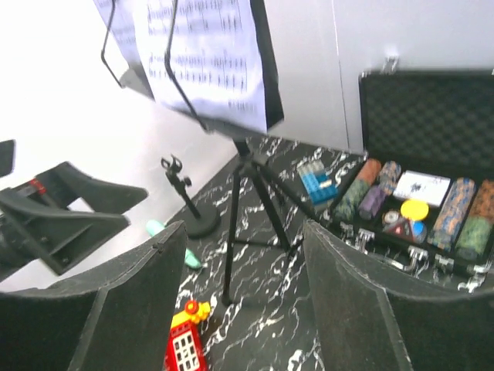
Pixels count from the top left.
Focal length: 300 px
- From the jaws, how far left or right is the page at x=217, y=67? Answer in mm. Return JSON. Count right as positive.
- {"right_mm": -24}
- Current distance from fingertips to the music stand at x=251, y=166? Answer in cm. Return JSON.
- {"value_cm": 32.4}
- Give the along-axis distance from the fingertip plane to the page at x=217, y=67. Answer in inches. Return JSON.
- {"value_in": 6.1}
